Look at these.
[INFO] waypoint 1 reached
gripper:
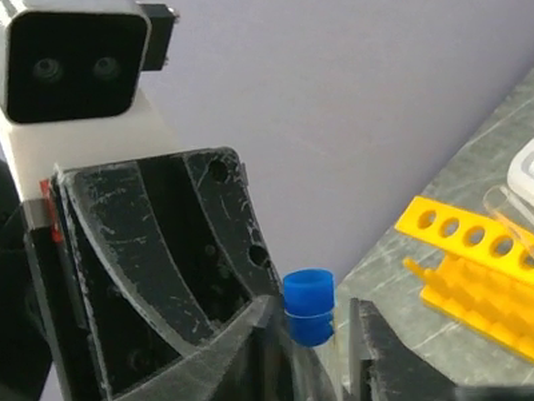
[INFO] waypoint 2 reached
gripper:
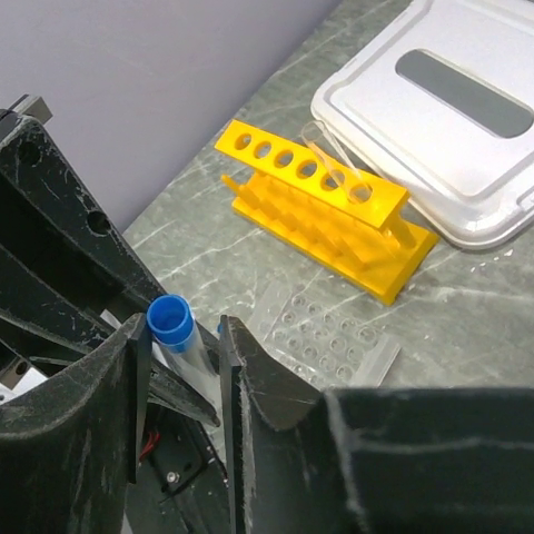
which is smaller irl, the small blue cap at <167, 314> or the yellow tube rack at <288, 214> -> small blue cap
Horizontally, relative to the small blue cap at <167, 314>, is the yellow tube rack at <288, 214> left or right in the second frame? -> right
